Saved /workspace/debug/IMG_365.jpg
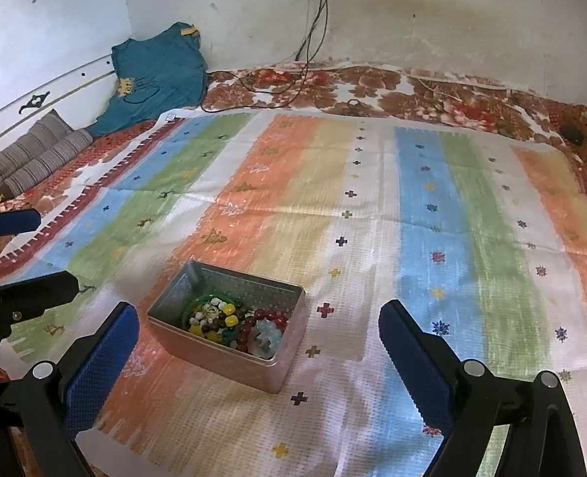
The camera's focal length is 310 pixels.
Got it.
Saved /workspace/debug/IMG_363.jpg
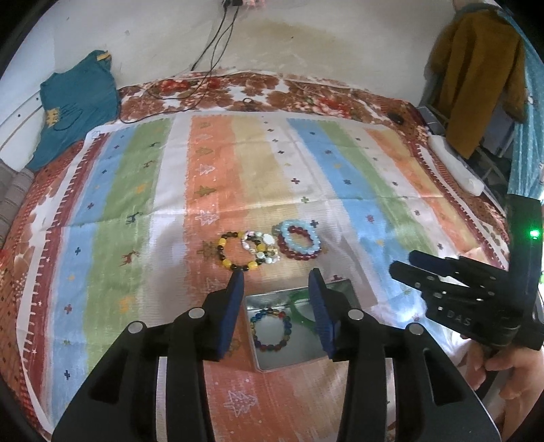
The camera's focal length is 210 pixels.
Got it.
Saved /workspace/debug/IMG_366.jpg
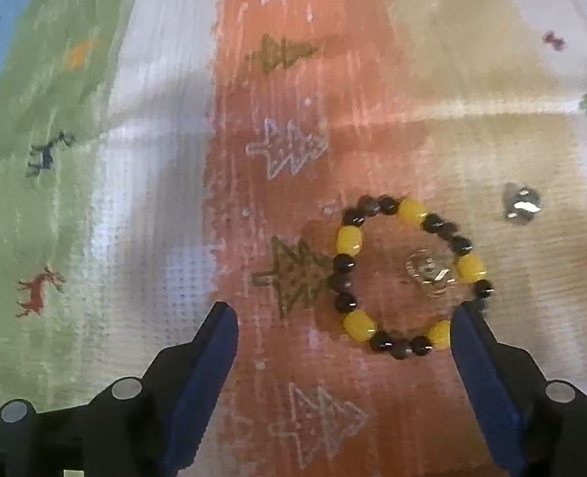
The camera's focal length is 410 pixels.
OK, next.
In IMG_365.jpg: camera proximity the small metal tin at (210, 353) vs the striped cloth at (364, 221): The small metal tin.
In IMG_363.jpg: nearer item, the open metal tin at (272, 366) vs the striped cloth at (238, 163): The open metal tin.
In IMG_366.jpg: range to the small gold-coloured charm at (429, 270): 7.4 inches.
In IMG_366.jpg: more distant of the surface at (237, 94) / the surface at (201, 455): The surface at (237, 94).
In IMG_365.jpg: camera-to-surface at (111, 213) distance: 20.6 inches.
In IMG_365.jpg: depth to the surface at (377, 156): 24.0 inches.
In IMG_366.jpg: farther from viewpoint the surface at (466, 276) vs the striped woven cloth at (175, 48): The striped woven cloth at (175, 48).
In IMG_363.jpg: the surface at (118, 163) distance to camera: 15.9 inches.
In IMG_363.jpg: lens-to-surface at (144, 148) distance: 17.6 inches.
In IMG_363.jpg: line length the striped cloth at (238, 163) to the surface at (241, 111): 12.2 inches.
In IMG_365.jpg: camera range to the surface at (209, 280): 13.7 inches.
